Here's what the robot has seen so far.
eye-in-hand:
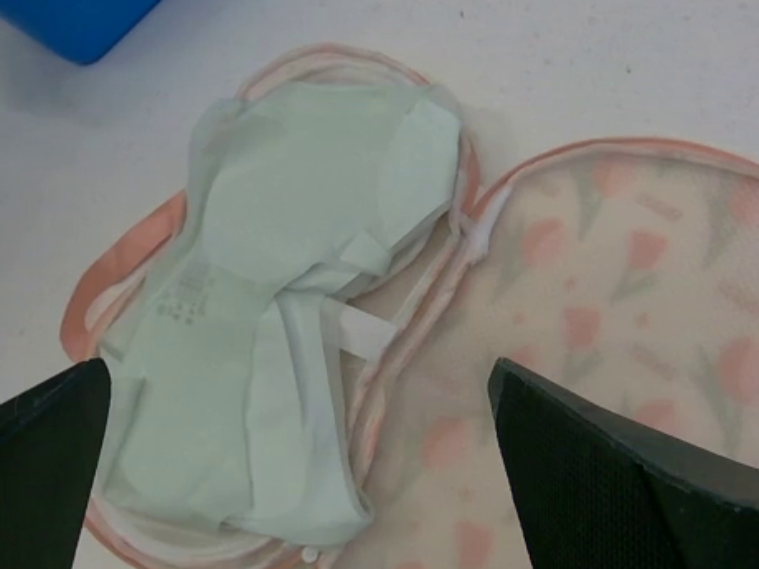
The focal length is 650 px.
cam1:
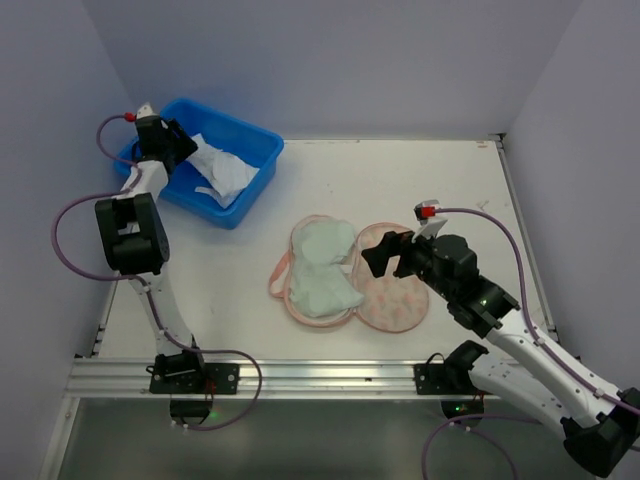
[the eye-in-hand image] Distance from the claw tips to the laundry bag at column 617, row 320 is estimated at 0.225 m.
